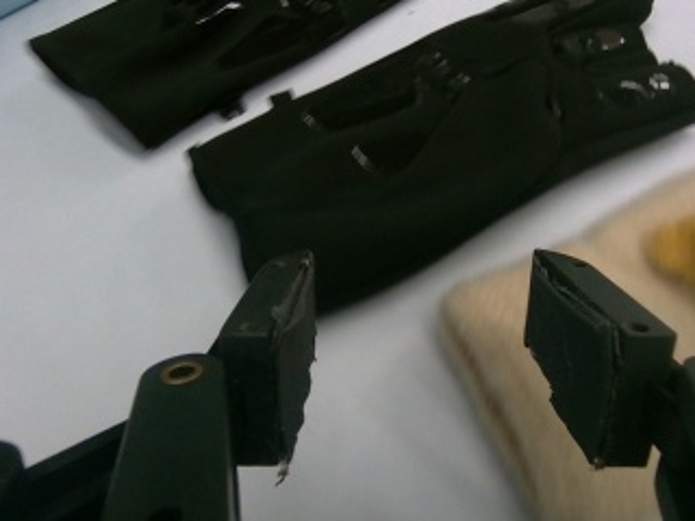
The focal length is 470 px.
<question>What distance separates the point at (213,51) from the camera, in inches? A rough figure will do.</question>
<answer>Roughly 8 inches.</answer>
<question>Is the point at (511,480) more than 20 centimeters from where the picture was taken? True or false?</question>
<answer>false</answer>
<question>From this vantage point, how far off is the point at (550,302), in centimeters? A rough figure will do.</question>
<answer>Its depth is about 8 centimeters.</answer>
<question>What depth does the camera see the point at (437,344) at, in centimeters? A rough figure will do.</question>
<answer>Approximately 14 centimeters.</answer>
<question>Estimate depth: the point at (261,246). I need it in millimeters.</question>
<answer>Depth: 161 millimeters.</answer>
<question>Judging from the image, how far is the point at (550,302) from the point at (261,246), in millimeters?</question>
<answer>About 102 millimeters, straight-line.</answer>
